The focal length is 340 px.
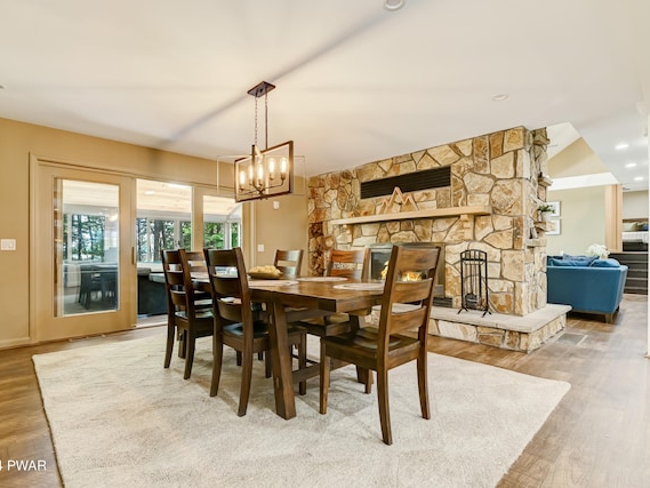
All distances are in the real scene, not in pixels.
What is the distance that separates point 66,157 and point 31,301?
1613 mm

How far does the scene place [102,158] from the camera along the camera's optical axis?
413 centimetres

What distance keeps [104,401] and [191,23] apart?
244 cm

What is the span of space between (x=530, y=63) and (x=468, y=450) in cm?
262

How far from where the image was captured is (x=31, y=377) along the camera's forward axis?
2.69 m

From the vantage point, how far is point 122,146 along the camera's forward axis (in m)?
4.29

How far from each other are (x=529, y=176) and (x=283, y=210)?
12.0 feet

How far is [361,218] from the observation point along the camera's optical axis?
5.20 meters

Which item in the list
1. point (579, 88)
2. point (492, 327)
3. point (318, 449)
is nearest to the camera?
point (318, 449)

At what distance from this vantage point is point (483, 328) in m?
3.60

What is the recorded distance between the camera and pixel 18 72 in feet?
8.68

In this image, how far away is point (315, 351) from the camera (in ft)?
10.7

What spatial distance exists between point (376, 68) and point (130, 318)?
4.03 metres

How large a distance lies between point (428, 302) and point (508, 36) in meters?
1.79

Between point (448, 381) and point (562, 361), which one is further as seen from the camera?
point (562, 361)

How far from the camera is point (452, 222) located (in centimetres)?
444

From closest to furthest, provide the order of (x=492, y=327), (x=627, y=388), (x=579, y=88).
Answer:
1. (x=627, y=388)
2. (x=579, y=88)
3. (x=492, y=327)

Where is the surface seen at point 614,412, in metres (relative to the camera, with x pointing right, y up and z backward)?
(1.75, -1.01, -2.07)

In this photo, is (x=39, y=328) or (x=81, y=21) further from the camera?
(x=39, y=328)

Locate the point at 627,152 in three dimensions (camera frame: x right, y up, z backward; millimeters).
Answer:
(4250, 1283, -4813)

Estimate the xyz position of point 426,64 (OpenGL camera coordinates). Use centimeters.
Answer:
(76, 133, -256)

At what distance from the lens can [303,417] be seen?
78.2 inches
